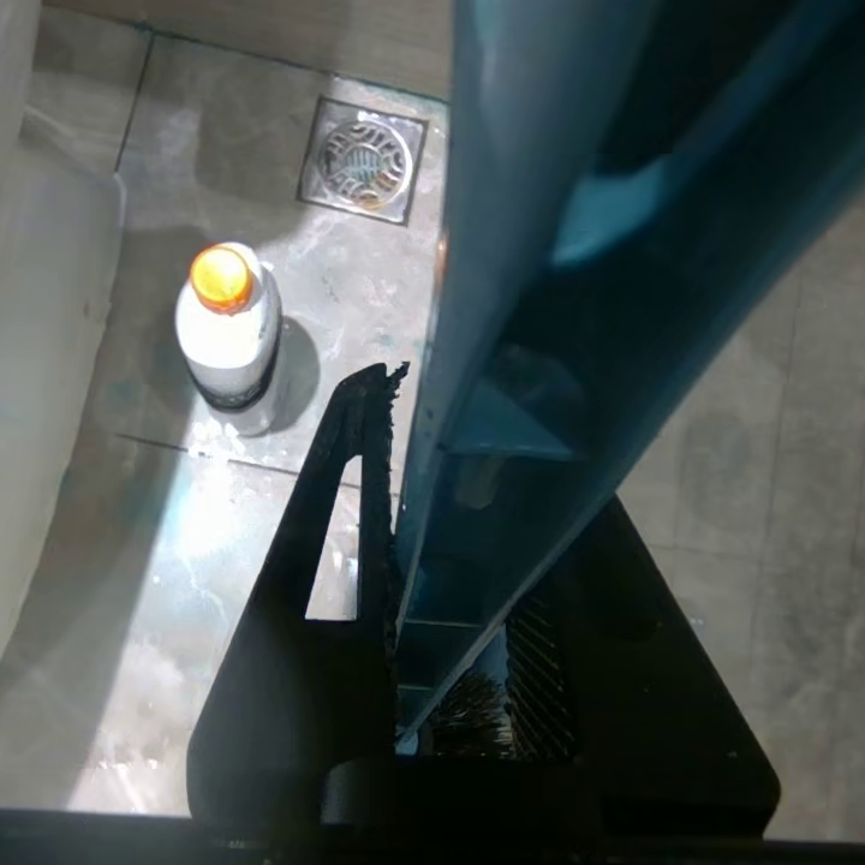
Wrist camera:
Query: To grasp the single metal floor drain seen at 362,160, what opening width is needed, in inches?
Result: About 4.1 inches
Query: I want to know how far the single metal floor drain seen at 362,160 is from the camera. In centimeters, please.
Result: About 72.8 centimeters
